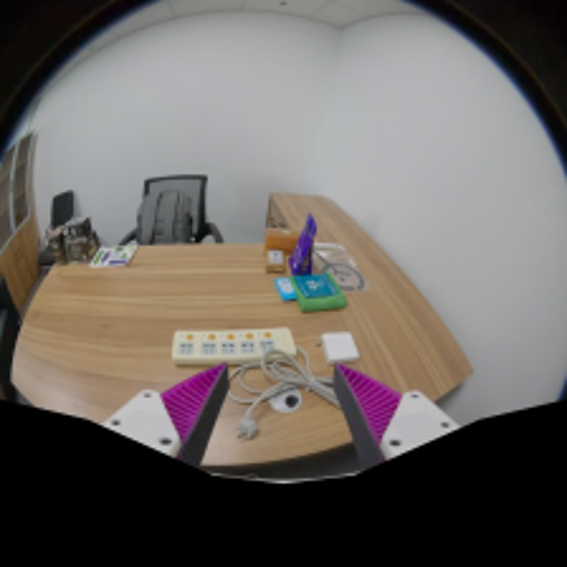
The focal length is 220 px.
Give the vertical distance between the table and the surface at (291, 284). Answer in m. 0.019
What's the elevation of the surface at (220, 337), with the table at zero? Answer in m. 0.033
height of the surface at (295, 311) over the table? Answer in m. 0.000
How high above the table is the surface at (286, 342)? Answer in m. 0.033
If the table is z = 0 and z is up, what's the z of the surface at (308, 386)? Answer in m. 0.016
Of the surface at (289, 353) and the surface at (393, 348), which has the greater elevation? surface at (289, 353)
